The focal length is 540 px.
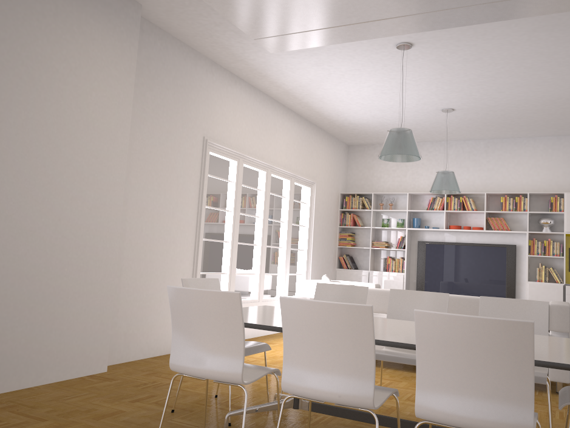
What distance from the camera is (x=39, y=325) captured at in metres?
4.26

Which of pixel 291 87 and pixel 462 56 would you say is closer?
pixel 462 56

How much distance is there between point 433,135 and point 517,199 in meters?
1.81

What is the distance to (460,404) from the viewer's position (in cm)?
228

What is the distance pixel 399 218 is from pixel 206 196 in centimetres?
482

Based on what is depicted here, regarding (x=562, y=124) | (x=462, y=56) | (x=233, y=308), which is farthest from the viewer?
(x=562, y=124)

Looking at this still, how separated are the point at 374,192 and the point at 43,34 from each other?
7402 millimetres

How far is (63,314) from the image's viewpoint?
14.6ft

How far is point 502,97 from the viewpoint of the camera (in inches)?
290

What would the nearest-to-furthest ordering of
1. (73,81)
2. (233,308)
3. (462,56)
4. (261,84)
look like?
(233,308) < (73,81) < (462,56) < (261,84)

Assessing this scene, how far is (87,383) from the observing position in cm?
443

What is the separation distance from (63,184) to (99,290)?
3.32 feet

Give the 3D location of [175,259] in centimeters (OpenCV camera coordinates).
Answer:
(-123, 51, 604)

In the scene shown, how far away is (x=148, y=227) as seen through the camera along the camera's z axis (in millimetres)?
5631

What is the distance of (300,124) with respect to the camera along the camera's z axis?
8891 mm

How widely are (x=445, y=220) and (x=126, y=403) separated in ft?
23.1

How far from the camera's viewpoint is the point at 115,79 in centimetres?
493

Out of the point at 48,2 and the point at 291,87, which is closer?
the point at 48,2

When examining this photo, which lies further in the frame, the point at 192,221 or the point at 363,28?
the point at 192,221

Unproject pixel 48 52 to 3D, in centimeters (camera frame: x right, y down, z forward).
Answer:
(-190, -129, 427)

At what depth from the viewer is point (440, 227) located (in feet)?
32.3

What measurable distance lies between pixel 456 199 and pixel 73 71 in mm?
7018

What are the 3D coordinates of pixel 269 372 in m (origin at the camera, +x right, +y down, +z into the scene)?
(-0.09, 0.89, 3.05)
